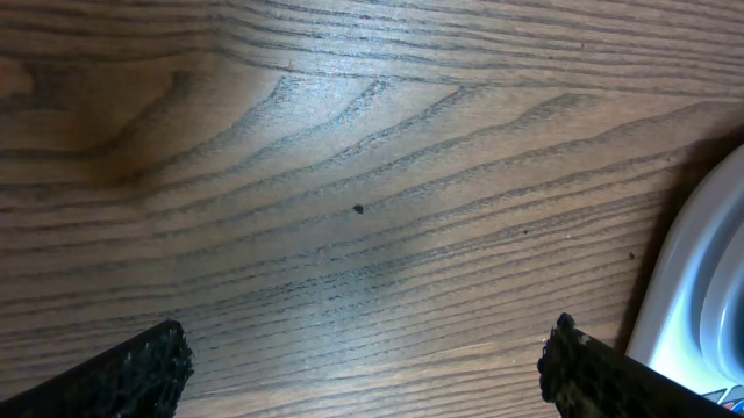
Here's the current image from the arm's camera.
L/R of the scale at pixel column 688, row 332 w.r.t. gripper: Right
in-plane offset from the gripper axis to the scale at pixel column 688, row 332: Right by 0.169 m, down by 0.075 m
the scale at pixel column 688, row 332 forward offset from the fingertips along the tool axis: 0.081 m
